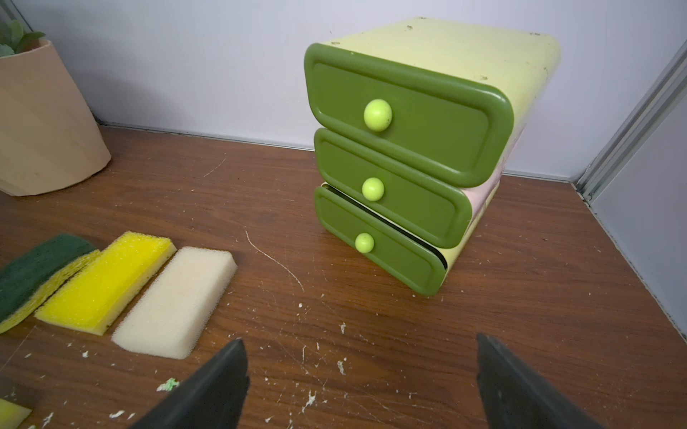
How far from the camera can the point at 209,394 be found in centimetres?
7.3

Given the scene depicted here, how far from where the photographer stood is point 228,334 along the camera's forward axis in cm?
27.5

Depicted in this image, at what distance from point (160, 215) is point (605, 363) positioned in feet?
2.16

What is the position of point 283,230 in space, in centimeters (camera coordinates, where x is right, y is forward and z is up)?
(-11.3, 40.1, -2.6)

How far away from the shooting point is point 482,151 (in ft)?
0.56

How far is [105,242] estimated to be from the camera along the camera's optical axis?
14.62 inches

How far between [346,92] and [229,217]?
12.42 inches

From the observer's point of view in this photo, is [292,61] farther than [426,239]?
Yes

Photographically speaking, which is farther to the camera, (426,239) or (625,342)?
(625,342)

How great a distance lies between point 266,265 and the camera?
0.35m

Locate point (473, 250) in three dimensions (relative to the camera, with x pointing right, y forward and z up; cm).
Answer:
(19.0, 37.8, -5.3)

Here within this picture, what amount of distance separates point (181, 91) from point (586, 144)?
83.4 centimetres

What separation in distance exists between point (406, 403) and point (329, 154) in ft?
0.82

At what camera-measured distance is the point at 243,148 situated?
0.60 m

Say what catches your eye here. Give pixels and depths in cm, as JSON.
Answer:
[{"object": "bottom drawer", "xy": [379, 248], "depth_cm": 30.2}]

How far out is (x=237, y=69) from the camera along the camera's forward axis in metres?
0.47

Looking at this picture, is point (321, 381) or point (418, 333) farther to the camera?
point (418, 333)

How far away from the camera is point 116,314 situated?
28.1cm
